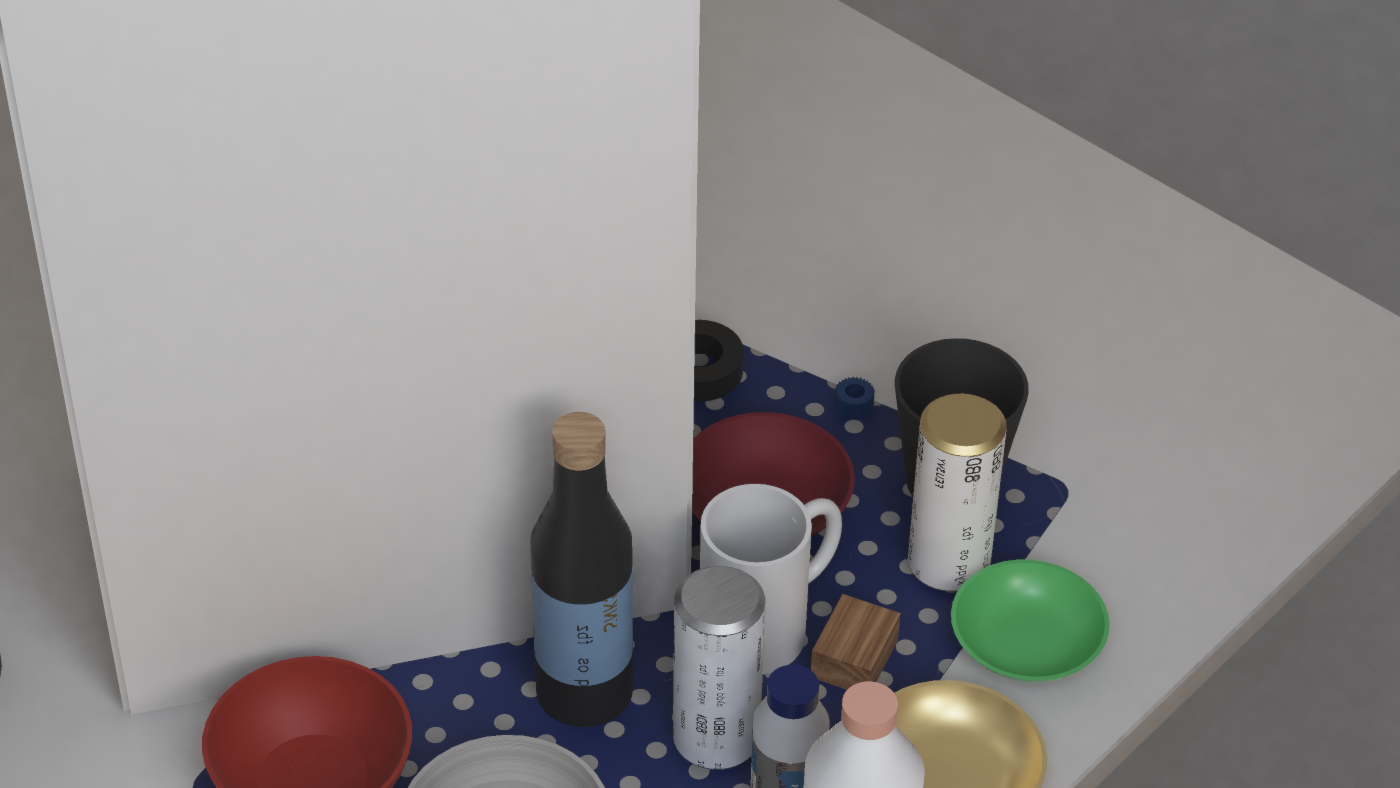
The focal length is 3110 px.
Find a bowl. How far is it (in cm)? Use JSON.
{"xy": [1030, 620], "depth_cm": 196.6}
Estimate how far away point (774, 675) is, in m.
1.795
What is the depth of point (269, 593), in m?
1.865
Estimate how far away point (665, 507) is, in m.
1.903
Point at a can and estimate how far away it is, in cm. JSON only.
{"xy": [717, 665], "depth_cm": 180.9}
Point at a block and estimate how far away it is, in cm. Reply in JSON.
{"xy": [855, 643], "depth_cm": 192.3}
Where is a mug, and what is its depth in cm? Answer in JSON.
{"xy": [771, 555], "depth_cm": 195.0}
